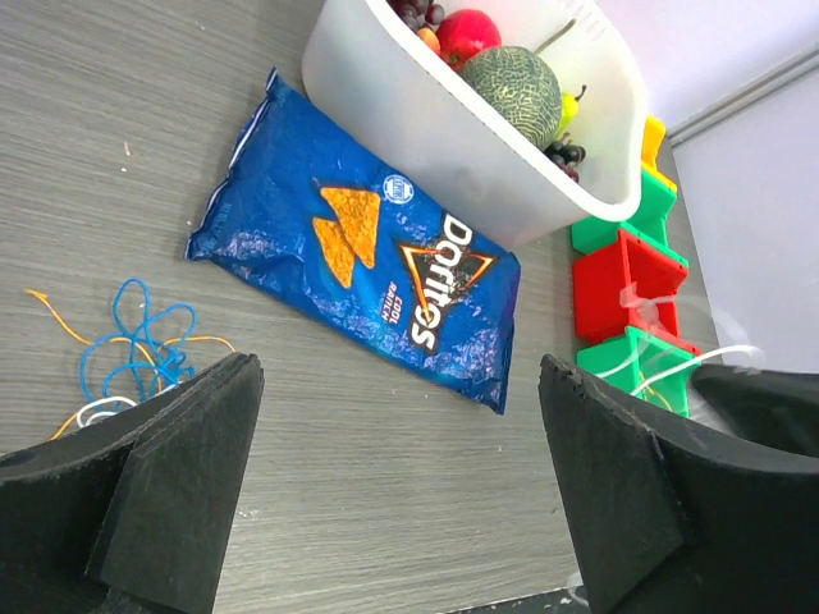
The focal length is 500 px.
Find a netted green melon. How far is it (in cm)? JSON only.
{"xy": [509, 77], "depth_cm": 46.8}
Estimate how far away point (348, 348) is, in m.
0.415
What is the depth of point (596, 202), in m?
0.423
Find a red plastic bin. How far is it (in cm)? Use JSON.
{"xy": [667, 275], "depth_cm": 63.5}
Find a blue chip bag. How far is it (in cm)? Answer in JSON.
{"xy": [323, 227], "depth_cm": 39.6}
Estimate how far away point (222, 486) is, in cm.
11.7
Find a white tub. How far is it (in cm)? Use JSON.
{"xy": [371, 73], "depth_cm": 38.2}
